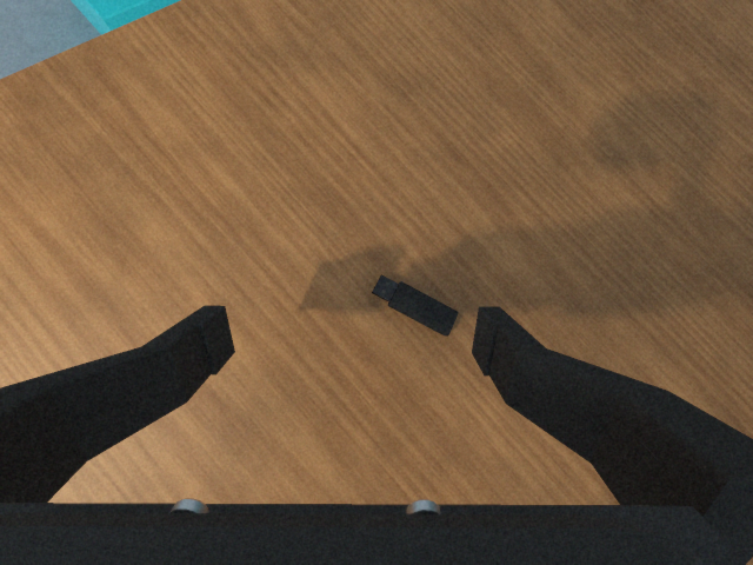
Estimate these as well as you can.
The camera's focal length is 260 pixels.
find the forward offset of the plug located at (417, 305) from the fingertips along the gripper's pointing direction
A: 43 mm
B: 191 mm
C: 20 mm
D: 90 mm
A
Lining up with point (702, 148) — what's the left/right and up/down move for the gripper?
A: 290 mm to the left, 85 mm up
B: 290 mm to the right, 85 mm up
C: 290 mm to the right, 85 mm down
D: 290 mm to the left, 85 mm down
B
Please say distance from gripper finger tip until point (659, 19).
A: 595 mm
B: 291 mm
C: 851 mm
D: 416 mm
D
